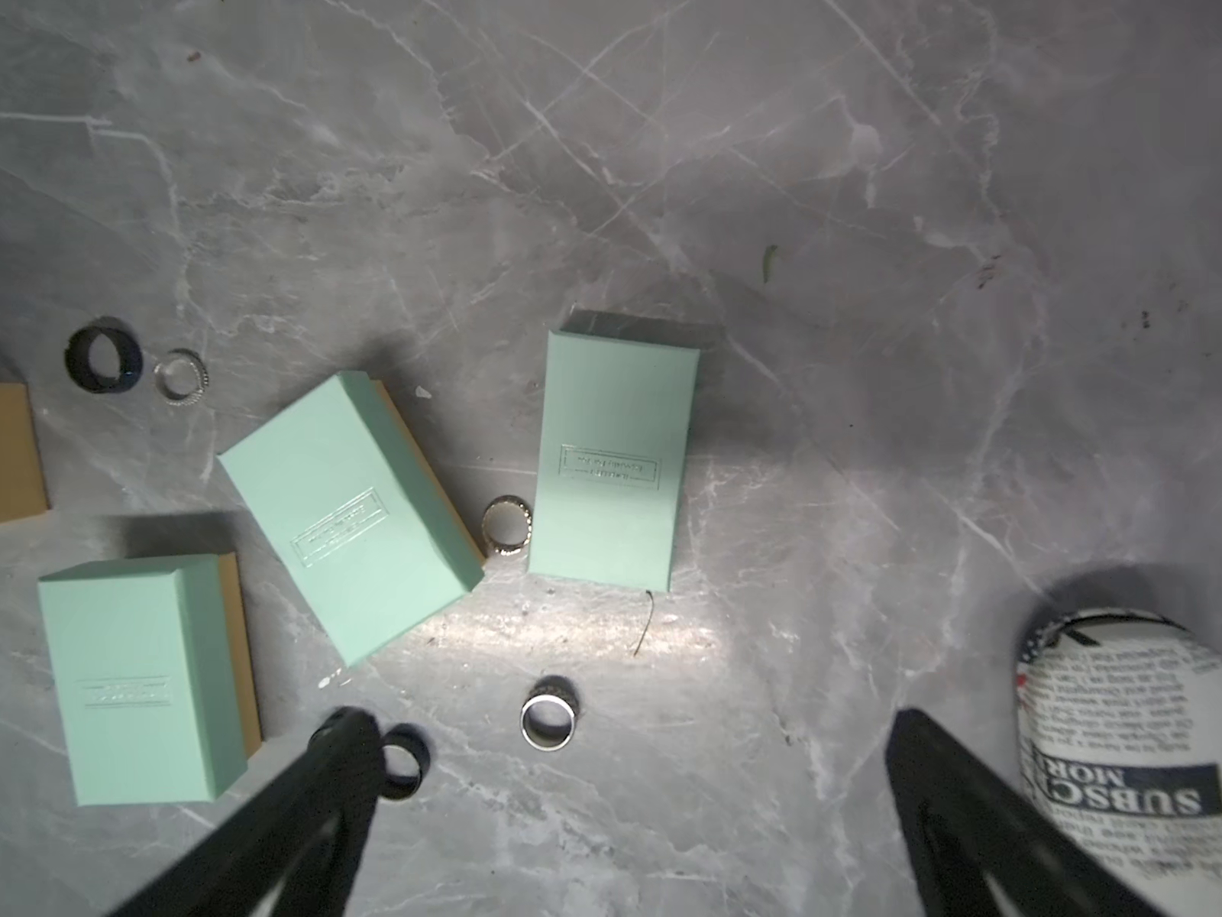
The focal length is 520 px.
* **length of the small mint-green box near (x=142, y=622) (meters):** 0.08
